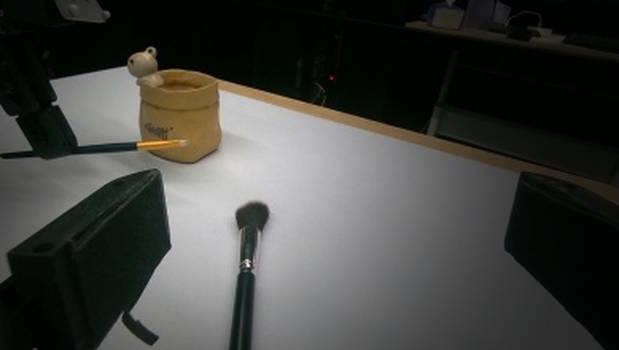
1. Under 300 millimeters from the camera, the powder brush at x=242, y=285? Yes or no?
Yes.
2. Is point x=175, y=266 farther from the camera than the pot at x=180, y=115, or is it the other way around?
The pot at x=180, y=115.
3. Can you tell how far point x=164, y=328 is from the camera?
About 193 millimeters.
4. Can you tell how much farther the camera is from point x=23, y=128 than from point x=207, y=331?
About 69 millimeters.
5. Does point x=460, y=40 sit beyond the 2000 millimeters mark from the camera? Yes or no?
No.
